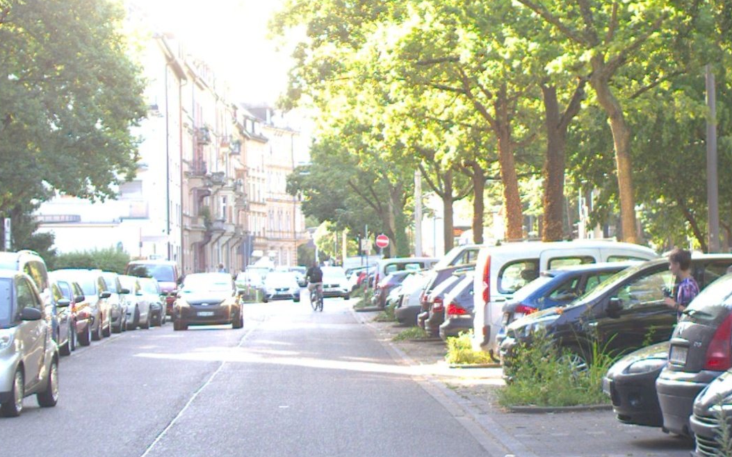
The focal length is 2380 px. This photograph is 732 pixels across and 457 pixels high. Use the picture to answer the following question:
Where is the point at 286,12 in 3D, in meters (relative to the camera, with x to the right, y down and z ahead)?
(-1.65, -4.44, 49.48)

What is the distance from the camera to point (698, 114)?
193ft

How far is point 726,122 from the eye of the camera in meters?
62.9

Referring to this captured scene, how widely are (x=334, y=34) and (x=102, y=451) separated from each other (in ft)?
128

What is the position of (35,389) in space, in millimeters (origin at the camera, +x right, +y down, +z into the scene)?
(-3461, 1681, 24931)

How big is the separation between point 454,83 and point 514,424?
3194 centimetres

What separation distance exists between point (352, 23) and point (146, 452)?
3961 cm

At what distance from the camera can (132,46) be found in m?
79.9

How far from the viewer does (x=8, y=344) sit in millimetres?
24771

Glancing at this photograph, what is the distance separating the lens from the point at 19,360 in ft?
81.4

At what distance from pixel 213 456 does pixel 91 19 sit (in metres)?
52.0

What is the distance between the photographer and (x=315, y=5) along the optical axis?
162 ft

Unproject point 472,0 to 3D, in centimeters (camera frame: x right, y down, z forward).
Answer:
(214, -456, 4805)

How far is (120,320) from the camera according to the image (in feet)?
170

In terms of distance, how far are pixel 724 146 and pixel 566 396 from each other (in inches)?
1600

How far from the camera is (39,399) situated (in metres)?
24.9

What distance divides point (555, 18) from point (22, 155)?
31.4 metres

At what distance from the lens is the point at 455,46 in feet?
167
